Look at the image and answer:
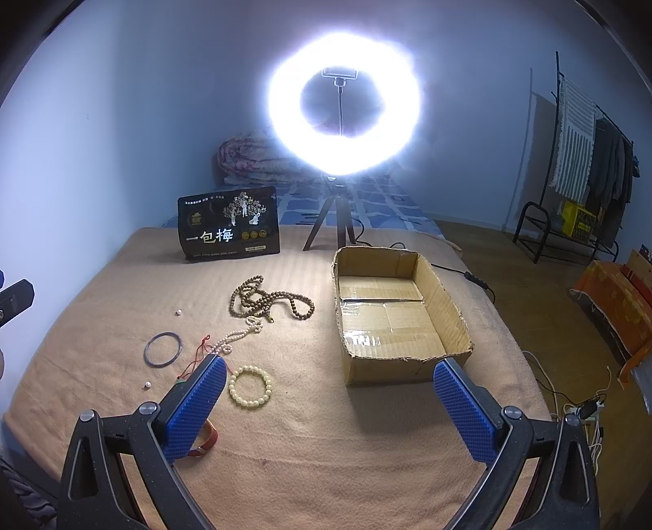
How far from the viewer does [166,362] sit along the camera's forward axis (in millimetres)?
300

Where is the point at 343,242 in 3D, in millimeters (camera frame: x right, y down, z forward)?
(33, -85, 526)

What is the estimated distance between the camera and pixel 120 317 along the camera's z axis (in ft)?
1.18

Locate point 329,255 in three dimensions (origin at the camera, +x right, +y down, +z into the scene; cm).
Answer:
(0.3, -6.2, 57.7)

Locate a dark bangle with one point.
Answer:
(161, 349)

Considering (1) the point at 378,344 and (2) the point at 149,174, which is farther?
(2) the point at 149,174

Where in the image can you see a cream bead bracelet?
(249, 386)

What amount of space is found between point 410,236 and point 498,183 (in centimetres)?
161.4

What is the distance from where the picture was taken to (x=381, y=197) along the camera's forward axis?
1074 mm

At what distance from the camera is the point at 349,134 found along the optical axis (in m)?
0.42

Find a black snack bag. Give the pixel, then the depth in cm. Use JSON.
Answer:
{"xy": [230, 230], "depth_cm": 52.1}

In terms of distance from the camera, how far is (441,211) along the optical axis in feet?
5.91

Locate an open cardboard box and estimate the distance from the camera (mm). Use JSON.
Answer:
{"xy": [401, 316], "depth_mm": 405}

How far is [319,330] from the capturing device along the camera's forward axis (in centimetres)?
37.8

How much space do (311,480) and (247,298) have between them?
32.0cm

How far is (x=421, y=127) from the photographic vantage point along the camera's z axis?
4.714 ft

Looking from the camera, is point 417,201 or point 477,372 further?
point 417,201

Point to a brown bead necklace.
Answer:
[265, 300]

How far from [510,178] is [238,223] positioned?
2.12 m

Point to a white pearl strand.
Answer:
(240, 334)

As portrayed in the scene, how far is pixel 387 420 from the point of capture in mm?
260

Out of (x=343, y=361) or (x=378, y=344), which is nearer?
(x=343, y=361)

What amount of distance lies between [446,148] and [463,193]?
388 mm
